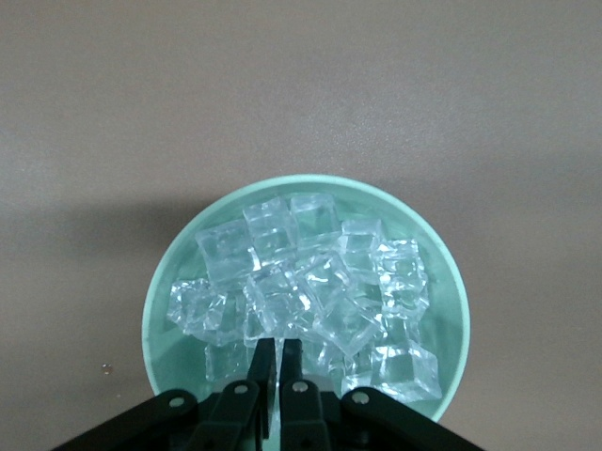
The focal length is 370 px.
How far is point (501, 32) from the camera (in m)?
0.188
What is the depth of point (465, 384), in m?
0.213
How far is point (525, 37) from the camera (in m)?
0.188
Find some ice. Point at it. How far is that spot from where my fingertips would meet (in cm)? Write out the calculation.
Where the fingertips would meet: at (279, 359), depth ~ 16.4 cm
Ice: at (273, 227), depth ~ 16.1 cm
Ahead = object depth - fingertip depth = 16.1 - 16.4 = -0.3 cm
Right of the fingertips ~ -0.2 cm
Down from the fingertips ~ -5.9 cm
Distance = sqrt(ahead**2 + right**2 + down**2) = sqrt((-0.3)**2 + (-0.2)**2 + (-5.9)**2) = 5.9 cm
